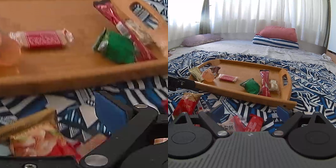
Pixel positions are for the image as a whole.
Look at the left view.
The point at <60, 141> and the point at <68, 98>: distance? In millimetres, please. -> 84 millimetres
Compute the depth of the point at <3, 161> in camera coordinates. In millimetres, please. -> 63 millimetres
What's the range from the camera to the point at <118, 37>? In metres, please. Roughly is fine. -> 0.32 metres
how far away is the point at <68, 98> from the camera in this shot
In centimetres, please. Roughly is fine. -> 26 centimetres
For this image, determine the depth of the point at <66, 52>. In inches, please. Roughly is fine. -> 12 inches
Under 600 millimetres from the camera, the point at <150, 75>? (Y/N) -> Y
